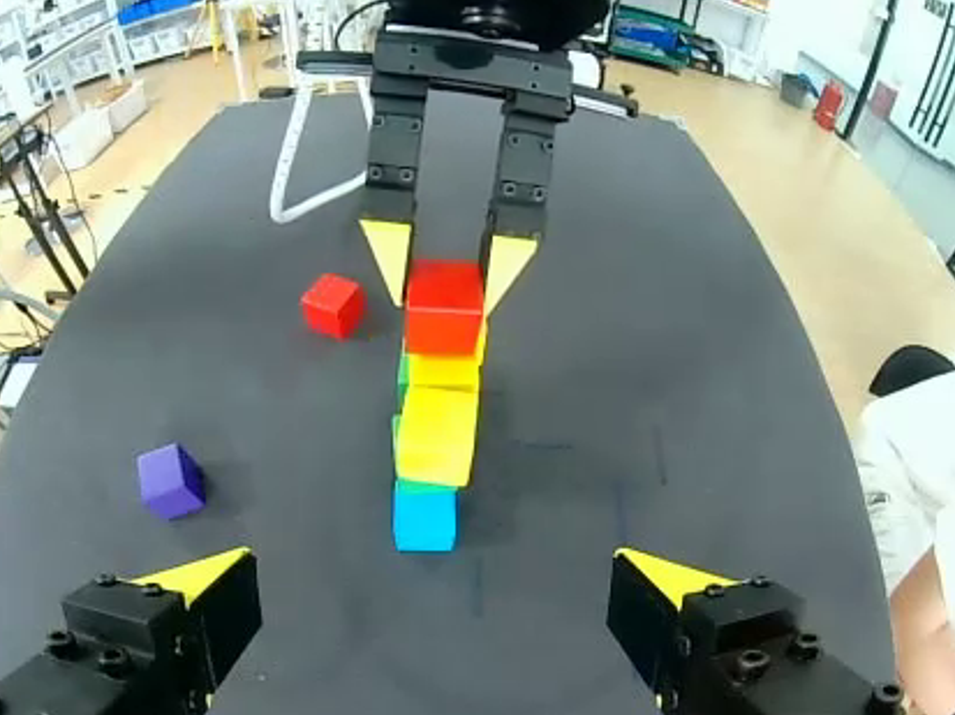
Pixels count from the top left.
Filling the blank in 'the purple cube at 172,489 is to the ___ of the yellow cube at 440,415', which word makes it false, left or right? right
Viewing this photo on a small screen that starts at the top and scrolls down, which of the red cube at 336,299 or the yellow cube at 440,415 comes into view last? the yellow cube
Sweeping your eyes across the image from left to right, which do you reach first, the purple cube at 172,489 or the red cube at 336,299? the purple cube
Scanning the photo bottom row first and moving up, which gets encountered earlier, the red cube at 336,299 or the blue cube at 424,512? the blue cube
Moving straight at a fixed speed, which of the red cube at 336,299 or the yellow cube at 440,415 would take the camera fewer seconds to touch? the yellow cube
